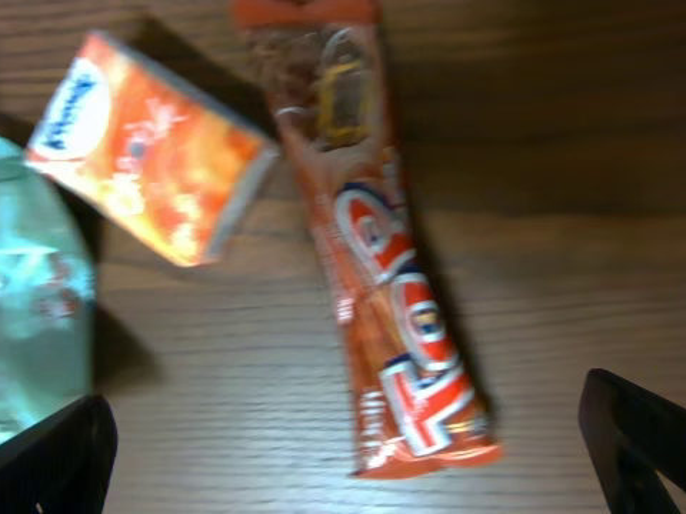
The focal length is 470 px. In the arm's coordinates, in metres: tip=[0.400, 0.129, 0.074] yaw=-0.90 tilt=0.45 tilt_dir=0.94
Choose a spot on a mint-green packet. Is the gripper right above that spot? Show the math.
Mint-green packet: at (9, 280)
Going straight down, the gripper lands at: (358, 354)
Offset right in the image ≈ -0.118 m
Offset up in the image ≈ 0.026 m
Image right, in the arm's axes = (cos(yaw), sin(yaw)) = (cos(-0.90), sin(-0.90)) = (0.622, -0.783)
Image up, in the arm's axes = (-sin(yaw), cos(yaw)) = (0.783, 0.622)
Move = offset right · image right + offset up · image up = -0.118 · (0.622, -0.783) + 0.026 · (0.783, 0.622) = (-0.053, 0.109) m
Goal = tip + move = (0.400, 0.129) + (-0.053, 0.109) = (0.347, 0.238) m
Distance to move = √((-0.053)² + 0.109²) = 0.121 m
Lined up (within 0.02 m)? 0.121 ≥ 0.02, so no
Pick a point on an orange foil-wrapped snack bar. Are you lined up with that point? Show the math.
Orange foil-wrapped snack bar: at (139, 142)
Going straight down, the gripper lands at: (358, 354)
Offset right in the image ≈ -0.072 m
Offset up in the image ≈ 0.072 m
Image right, in the arm's axes = (cos(yaw), sin(yaw)) = (cos(-0.90), sin(-0.90)) = (0.622, -0.783)
Image up, in the arm's axes = (-sin(yaw), cos(yaw)) = (0.783, 0.622)
Move = offset right · image right + offset up · image up = -0.072 · (0.622, -0.783) + 0.072 · (0.783, 0.622) = (0.012, 0.101) m
Goal = tip + move = (0.400, 0.129) + (0.012, 0.101) = (0.412, 0.230) m
Distance to move = √(0.012² + 0.101²) = 0.102 m
Lined up (within 0.02 m)? 0.102 ≥ 0.02, so no
